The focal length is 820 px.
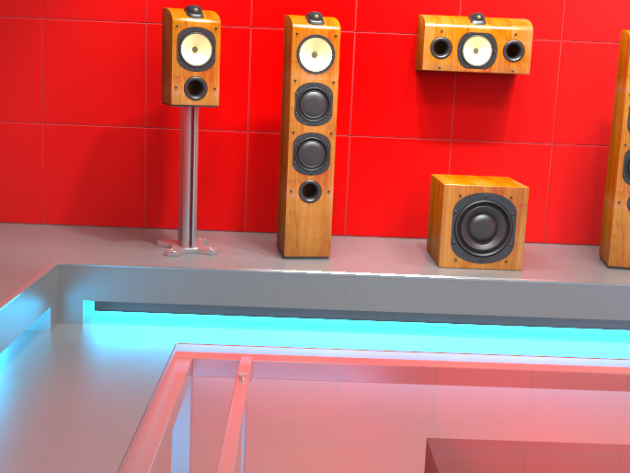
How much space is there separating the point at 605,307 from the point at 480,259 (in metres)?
0.54

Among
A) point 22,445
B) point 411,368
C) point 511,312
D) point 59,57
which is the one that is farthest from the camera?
point 59,57

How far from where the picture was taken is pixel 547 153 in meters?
4.02

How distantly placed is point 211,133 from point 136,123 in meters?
0.37

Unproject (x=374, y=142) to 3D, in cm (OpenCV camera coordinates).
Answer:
(29, -46, 399)

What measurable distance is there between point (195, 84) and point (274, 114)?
49 cm

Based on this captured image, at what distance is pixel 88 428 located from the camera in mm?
2396

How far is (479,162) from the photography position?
4019 millimetres

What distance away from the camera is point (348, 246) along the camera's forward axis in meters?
3.85

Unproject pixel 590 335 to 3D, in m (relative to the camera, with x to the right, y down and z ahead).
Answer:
(1.17, 0.42, 3.48)

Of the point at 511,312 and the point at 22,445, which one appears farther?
the point at 511,312

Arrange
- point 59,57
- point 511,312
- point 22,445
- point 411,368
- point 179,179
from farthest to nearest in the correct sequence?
1. point 59,57
2. point 179,179
3. point 511,312
4. point 22,445
5. point 411,368

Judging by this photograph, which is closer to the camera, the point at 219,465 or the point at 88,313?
the point at 219,465

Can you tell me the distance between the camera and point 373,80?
12.9 feet

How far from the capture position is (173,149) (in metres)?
3.98

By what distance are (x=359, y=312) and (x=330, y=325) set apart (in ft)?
0.52

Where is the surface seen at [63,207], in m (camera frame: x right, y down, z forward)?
(-1.24, -0.14, 4.03)

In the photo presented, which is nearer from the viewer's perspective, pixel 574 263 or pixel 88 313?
pixel 88 313

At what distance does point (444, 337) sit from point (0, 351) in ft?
5.61

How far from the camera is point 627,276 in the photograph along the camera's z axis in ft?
11.4

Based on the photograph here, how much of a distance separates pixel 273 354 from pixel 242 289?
89.6 inches

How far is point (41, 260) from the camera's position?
331 cm

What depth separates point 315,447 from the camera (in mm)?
799
